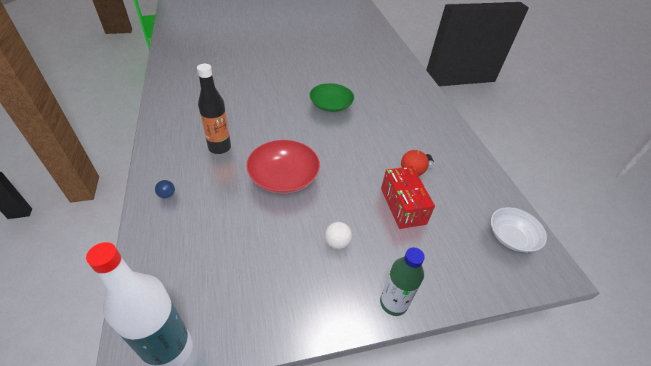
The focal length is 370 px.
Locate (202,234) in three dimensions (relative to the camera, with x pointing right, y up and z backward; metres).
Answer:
(-0.263, -0.109, -0.784)

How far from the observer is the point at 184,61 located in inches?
49.23

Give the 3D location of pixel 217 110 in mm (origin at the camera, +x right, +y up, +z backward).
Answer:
(-253, 171, -860)

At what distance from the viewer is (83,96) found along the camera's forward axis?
2.143m

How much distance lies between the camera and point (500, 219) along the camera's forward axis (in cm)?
84.5

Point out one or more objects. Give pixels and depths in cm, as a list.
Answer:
- bowl [518, 229]: 84.0 cm
- bottle [402, 282]: 60.2 cm
- ball [338, 235]: 74.1 cm

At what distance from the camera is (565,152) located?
2.071 m

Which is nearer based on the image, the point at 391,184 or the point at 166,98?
the point at 391,184

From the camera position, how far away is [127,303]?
1.469 ft

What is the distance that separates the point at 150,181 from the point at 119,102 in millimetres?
1539

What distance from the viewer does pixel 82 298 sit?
4.368ft

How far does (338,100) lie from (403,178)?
1.361 feet

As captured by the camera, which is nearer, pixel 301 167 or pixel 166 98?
pixel 301 167

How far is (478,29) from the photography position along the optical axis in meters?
2.202

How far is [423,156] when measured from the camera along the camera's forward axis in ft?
2.974

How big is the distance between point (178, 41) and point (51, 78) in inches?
57.57

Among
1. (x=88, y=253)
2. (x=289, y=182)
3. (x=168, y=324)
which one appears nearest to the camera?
(x=88, y=253)

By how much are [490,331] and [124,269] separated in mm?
1317
